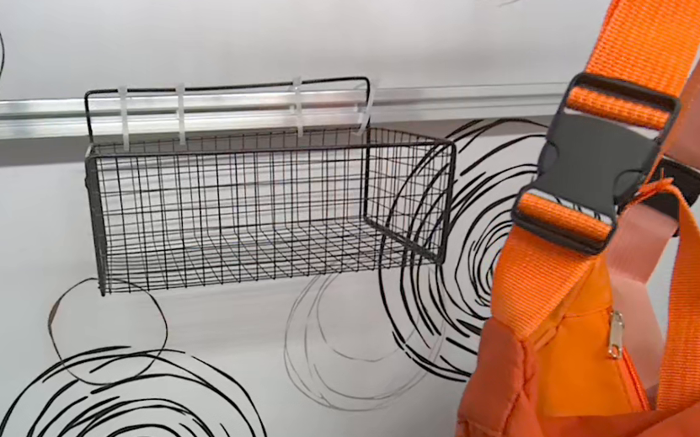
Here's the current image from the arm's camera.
**Question:** Which is nearer to us in this shot, point <126, 322> or point <76, 134>?
**Answer:** point <76, 134>

**Question:** Tell me which of point <649, 144> and point <79, 86> is more distant from the lens.
**Answer:** point <79, 86>

**Question:** If you measured straight from point <221, 135> to point <378, 39> with a ruler, what would you get (metres)?
**Answer:** ~0.184 m

**Question:** Along the viewing direction, how far away is point <160, 287> (metres)?
**Answer:** ~0.569 m

**Question:** How far away from the viewer does point <221, 135> sit (metres)?
**Answer:** ~0.530 m

